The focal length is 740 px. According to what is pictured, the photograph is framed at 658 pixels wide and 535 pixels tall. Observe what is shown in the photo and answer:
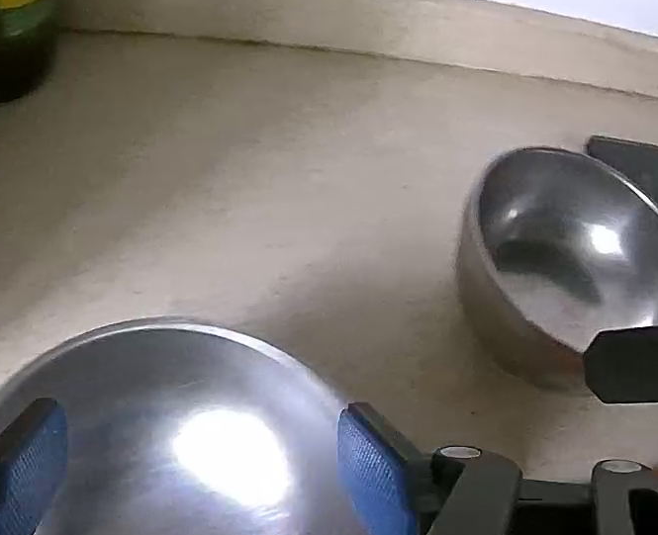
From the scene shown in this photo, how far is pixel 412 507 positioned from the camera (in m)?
0.106

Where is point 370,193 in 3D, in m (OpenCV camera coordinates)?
(0.021, -0.036, 0.362)

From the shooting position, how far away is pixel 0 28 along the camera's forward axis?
30.1 centimetres

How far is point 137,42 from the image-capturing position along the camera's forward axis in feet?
1.274

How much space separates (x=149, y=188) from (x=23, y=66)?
0.290ft

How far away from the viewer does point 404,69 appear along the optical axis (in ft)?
1.398

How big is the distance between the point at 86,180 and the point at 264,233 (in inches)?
3.38

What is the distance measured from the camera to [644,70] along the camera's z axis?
45.8 centimetres

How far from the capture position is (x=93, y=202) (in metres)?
0.321

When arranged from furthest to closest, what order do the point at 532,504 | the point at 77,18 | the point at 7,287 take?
1. the point at 77,18
2. the point at 7,287
3. the point at 532,504

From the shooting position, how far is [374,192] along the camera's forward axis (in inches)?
14.29

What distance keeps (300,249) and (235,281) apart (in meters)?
0.036

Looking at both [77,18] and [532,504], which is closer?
[532,504]

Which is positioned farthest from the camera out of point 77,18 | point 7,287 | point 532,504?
point 77,18

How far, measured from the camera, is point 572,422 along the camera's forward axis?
304 mm

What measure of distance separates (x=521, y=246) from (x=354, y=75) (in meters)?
0.148

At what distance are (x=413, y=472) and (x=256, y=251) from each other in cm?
22.2

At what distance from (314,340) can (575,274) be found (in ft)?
0.406

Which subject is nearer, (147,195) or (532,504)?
(532,504)

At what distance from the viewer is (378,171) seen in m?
0.373

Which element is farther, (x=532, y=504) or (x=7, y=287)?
(x=7, y=287)

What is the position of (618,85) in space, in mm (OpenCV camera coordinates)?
(198, -118, 463)

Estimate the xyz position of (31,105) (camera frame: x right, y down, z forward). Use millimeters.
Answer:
(-148, -82, 346)
